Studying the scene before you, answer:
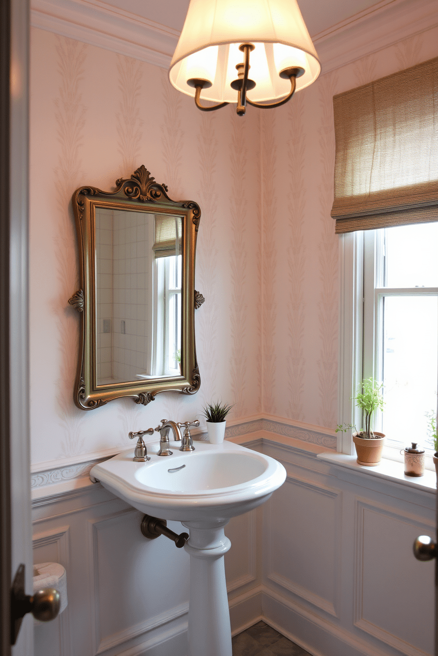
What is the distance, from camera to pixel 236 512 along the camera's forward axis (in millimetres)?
1495

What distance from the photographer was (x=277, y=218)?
2.29 metres

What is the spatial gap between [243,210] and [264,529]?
1.60 m

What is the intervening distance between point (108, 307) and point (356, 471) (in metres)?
1.17

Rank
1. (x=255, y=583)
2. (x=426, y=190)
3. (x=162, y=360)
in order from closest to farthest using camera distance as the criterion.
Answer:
(x=426, y=190), (x=162, y=360), (x=255, y=583)

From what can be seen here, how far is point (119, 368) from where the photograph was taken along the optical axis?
1.83 metres

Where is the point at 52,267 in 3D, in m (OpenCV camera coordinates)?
(-0.59, -0.22, 1.66)

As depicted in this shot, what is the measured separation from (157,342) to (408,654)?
152 centimetres

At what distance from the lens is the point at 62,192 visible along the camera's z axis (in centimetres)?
169

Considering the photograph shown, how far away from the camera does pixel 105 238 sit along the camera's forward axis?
69.8 inches

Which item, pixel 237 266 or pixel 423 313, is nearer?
pixel 423 313

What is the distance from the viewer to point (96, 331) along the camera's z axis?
1756 millimetres

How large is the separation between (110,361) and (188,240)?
2.06 ft

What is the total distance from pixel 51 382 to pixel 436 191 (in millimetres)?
1509

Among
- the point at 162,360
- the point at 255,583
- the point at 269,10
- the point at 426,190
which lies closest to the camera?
the point at 269,10

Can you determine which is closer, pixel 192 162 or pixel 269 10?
pixel 269 10

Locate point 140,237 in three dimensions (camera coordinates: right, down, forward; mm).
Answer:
(-316, -364, 1880)

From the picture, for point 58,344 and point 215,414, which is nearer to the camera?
point 58,344

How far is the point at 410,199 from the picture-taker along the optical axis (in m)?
1.68

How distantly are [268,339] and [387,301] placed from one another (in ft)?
2.18

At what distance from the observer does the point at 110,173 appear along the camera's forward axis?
1.81m

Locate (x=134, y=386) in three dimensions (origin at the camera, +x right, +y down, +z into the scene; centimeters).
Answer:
(-34, 24, 187)

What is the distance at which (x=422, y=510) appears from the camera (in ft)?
5.57
